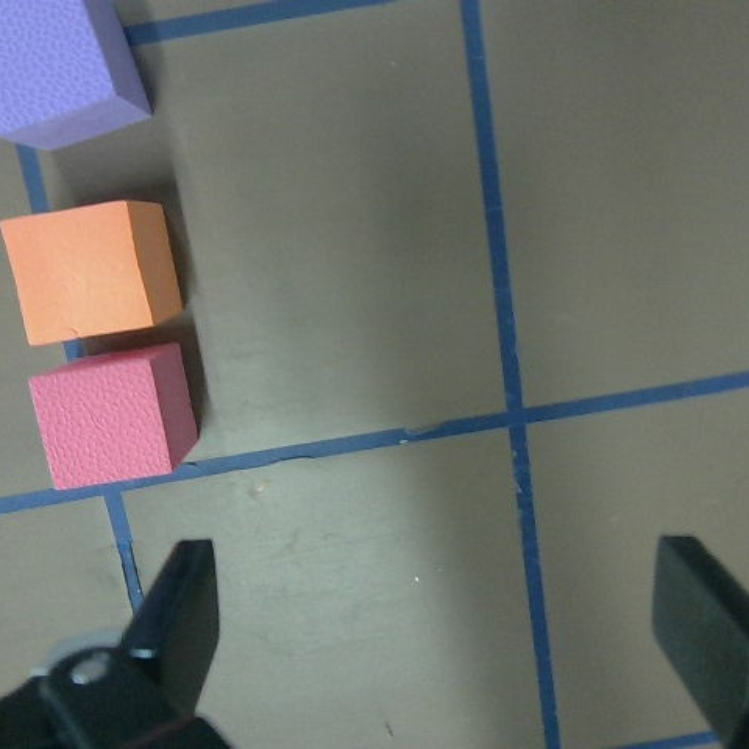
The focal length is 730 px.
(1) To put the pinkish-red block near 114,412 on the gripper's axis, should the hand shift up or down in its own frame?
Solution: down
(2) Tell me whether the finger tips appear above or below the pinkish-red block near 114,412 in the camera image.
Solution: below
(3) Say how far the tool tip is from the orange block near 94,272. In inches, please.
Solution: around 10.0 in
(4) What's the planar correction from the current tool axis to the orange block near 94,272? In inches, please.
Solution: left by 6.0 in, up by 1.8 in
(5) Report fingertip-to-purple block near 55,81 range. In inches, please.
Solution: around 10.9 in
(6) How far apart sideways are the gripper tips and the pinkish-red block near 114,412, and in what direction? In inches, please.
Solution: left by 5.8 in
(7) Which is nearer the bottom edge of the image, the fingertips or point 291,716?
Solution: point 291,716
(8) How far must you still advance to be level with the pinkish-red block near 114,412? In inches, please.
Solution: around 7.6 in
